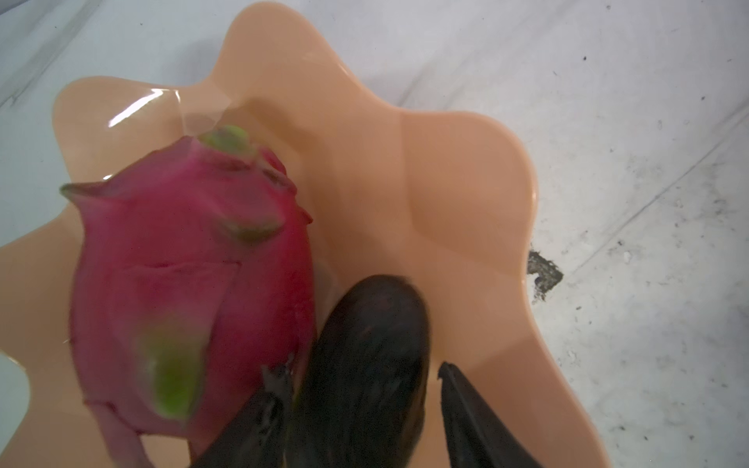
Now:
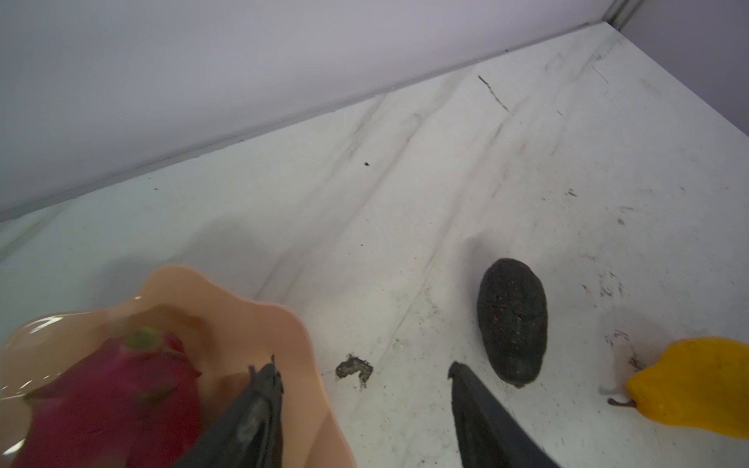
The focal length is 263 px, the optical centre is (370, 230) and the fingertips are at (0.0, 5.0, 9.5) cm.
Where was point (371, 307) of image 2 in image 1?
[579, 178]
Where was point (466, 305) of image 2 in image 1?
out of view
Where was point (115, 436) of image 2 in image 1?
[193, 282]
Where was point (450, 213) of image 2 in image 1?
out of view
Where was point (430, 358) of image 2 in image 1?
[682, 288]
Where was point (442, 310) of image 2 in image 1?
[737, 211]
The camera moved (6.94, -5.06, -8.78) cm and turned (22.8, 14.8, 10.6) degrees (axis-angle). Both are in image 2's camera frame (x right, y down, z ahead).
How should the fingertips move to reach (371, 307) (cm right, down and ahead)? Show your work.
Same point in image 1: (579, 178)
Lens distortion: small
Corrected for the turn = (579, 178) rotated by (-22.8, -14.8, -10.6) degrees = (481, 258)
Parallax in x = 481 − 371 = 110 px
Pixels from centre = 481 − 370 = 111 px
Depth = (focal length × move right − pixels from centre × move ahead) ÷ parallax = (263 × 6.94 − 111 × (-8.78)) ÷ 110 = (1825.22 − (-974.58)) ÷ 110 = 2799.8 ÷ 110 = 25.5 cm
Right of the camera ≈ 0.1 cm
Down from the camera ≈ 7.0 cm
From the fingertips = (right, down, depth) − fingertips = (0.1, 7.0, 25.5) − (0.0, 5.0, 9.5) = (0.1, 2.0, 16.0) cm
Between the fingers? no
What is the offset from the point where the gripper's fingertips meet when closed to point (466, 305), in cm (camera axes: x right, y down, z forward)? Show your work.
Same point in image 1: out of view, so can't triangulate
Depth ≈ 25.4 cm
Right of the camera ≈ 9.3 cm
Down from the camera ≈ 6.8 cm
From the fingertips = (right, down, depth) − fingertips = (9.3, 6.8, 25.4) − (0.0, 5.0, 9.5) = (9.3, 1.8, 15.9) cm
Between the fingers? no
